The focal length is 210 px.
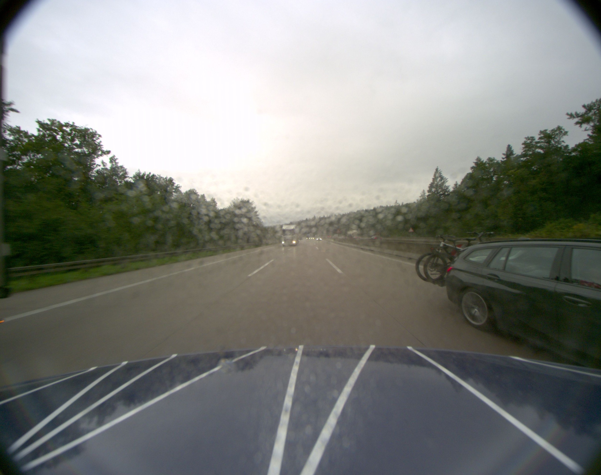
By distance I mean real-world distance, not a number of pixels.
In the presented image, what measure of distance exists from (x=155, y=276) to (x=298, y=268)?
685 cm

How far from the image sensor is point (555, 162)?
2078 inches

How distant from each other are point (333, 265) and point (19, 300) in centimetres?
1070

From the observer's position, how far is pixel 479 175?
7176cm

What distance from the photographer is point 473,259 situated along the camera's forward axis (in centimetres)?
448

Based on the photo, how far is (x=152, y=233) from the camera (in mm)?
22527

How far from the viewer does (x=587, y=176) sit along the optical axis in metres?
59.5

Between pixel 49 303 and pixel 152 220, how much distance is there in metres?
16.8

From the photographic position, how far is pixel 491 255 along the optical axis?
4.49 meters

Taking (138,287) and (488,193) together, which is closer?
(138,287)

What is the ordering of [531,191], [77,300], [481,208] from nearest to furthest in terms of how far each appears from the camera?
[77,300], [531,191], [481,208]

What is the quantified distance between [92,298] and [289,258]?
37.9 feet

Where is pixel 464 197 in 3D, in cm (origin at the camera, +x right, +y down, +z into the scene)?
(6113, -1605, 7907)

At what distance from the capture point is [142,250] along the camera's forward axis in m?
21.3

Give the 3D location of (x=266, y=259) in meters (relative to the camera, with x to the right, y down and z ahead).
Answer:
(-2.71, 1.53, 16.10)

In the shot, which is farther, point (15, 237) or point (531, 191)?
point (531, 191)

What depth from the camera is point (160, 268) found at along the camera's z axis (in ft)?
42.7

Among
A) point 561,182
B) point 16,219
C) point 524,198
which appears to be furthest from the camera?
point 561,182

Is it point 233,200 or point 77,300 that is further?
point 233,200

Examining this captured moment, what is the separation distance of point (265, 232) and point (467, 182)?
2963 inches

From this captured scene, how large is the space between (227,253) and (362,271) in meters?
18.3

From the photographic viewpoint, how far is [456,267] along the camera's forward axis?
4.62 meters

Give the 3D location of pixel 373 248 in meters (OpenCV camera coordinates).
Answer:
(7.15, 0.85, 21.00)
